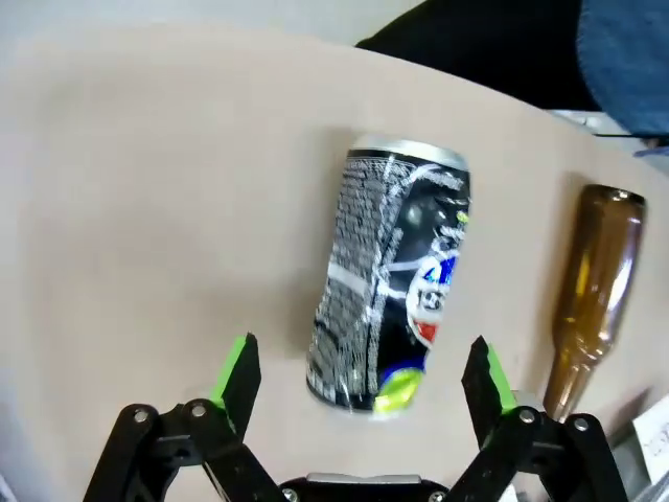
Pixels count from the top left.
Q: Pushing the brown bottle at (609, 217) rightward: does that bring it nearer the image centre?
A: no
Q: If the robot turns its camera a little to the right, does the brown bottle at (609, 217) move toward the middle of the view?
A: yes
